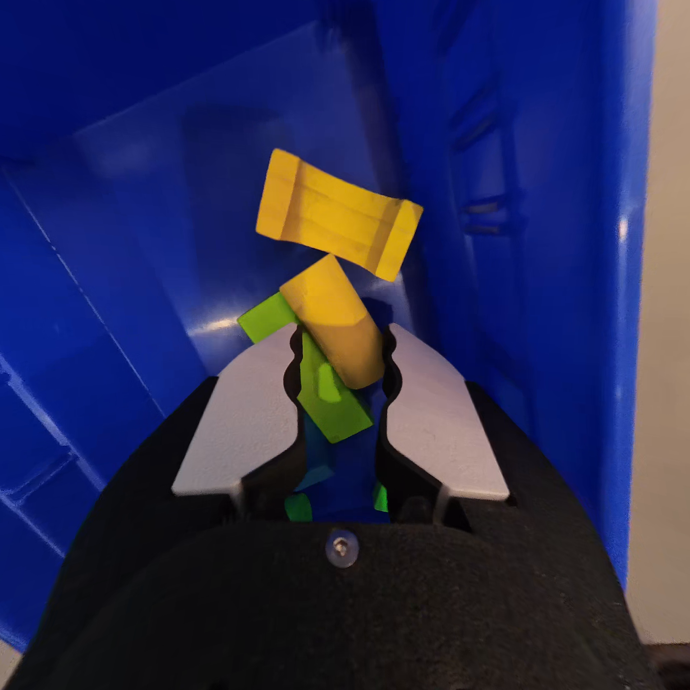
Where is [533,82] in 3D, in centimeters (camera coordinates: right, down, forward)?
(3.4, -4.8, 5.3)

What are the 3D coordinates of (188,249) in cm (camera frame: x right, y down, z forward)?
(-8.1, -5.0, 15.0)

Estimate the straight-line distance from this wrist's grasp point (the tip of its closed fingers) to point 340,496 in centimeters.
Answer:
13.5

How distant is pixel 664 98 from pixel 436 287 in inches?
4.56

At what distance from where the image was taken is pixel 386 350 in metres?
0.120

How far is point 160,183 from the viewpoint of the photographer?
13.9 cm

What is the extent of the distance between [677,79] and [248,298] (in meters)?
0.208

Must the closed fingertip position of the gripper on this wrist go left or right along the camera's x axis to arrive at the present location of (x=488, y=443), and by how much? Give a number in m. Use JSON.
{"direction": "right", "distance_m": 0.037}

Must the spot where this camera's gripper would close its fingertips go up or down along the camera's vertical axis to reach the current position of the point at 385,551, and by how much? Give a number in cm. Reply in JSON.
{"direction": "down", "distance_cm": 4.3}

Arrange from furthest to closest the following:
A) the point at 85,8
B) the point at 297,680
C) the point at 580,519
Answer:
the point at 85,8, the point at 580,519, the point at 297,680

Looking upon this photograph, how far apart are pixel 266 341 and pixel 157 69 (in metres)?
0.115

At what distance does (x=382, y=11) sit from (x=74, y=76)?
0.369 feet

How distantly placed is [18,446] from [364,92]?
20.9 centimetres

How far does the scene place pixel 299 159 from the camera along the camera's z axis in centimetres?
10.6

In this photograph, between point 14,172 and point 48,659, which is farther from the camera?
point 14,172

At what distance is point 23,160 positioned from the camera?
0.136m

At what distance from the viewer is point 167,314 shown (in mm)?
164

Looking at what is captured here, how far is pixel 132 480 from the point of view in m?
0.062

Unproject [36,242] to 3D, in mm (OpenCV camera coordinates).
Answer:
(-155, -52, 145)

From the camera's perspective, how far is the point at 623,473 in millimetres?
65

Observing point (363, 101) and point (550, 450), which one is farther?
point (363, 101)

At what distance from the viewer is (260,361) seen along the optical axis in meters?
0.100

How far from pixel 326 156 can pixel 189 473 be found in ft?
0.443

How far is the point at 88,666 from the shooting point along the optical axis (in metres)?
0.037

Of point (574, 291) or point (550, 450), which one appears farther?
point (550, 450)

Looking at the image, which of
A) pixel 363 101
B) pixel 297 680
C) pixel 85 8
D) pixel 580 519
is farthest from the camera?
pixel 363 101

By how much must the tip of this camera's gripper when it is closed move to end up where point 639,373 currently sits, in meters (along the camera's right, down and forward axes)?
(0.169, 0.024, 0.021)
